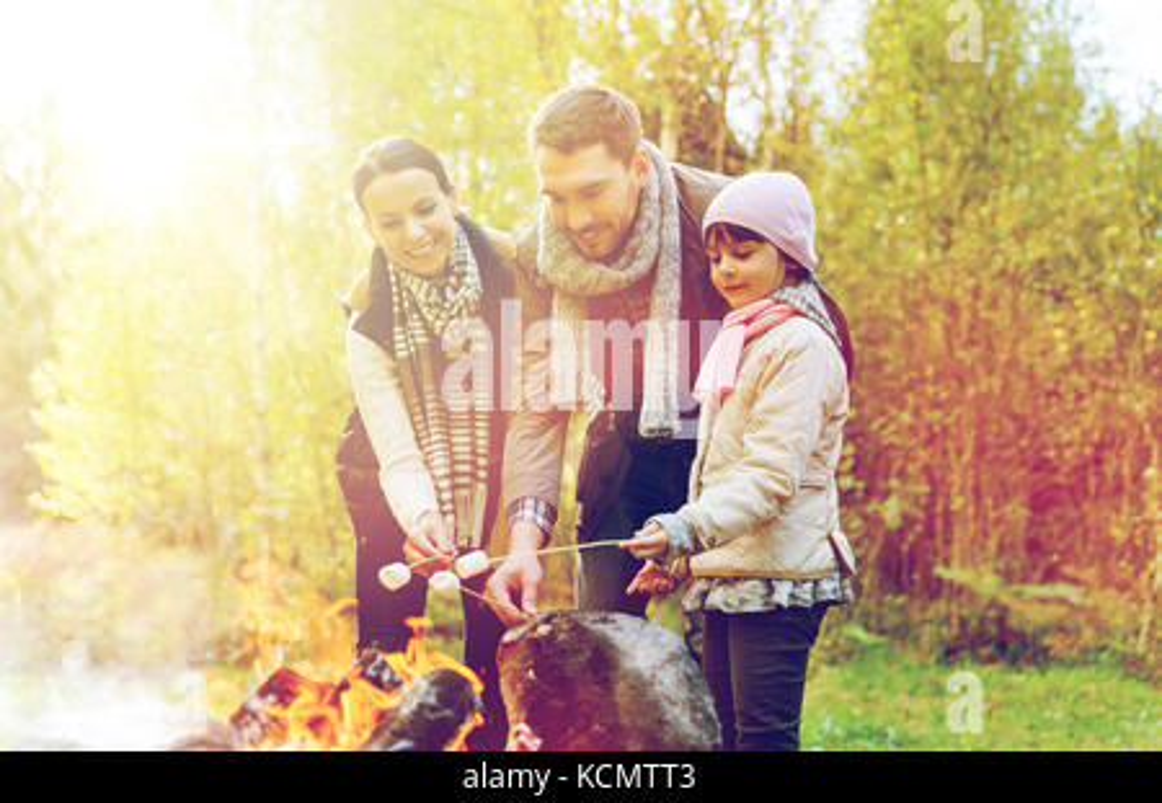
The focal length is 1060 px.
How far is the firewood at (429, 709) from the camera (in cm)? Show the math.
Edge pixels: (455, 669), (392, 751)
True size ~ 23.3 cm
Size in the image = sqrt((455 - 392)**2 + (751 - 669)**2) = 103 px
Distance = focal length * true size / size in the image = 1060 * 23.3 / 103 = 239.8 cm
